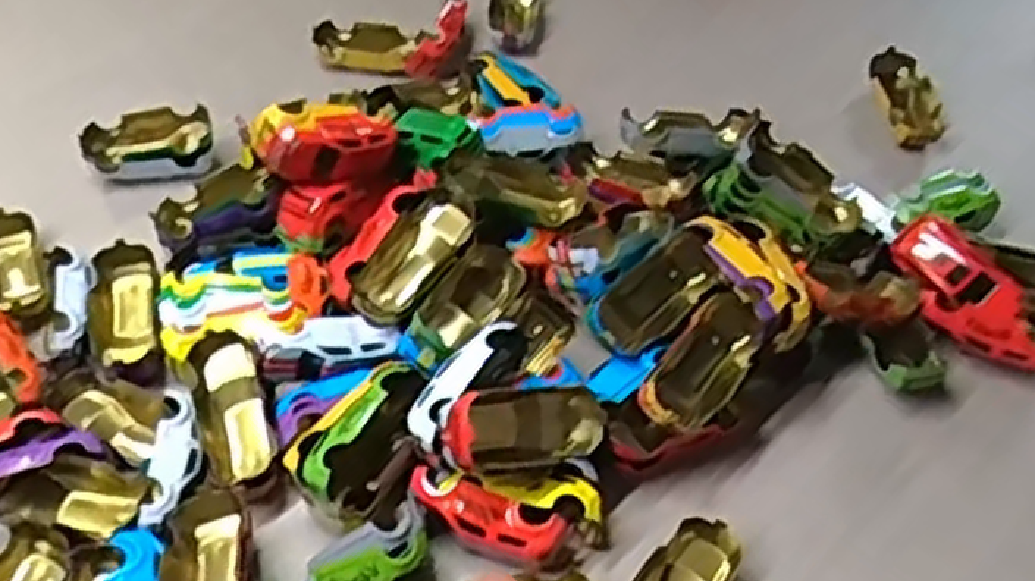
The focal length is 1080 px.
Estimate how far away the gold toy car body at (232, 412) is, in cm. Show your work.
Edge pixels: (215, 332), (252, 492)
Actual size ≈ 6.7 cm
Apparent size = √((252 − 215)² + (492 − 332)²) = 164 px
Depth = focal length × actual size / apparent size = 1080 × 6.7 / 164 = 44.1 cm
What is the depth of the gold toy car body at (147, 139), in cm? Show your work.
Edge pixels: (80, 152), (213, 137)
Actual size ≈ 6.8 cm
Apparent size = √((213 − 80)² + (152 − 137)²) = 134 px
Depth = focal length × actual size / apparent size = 1080 × 6.8 / 134 = 54.8 cm
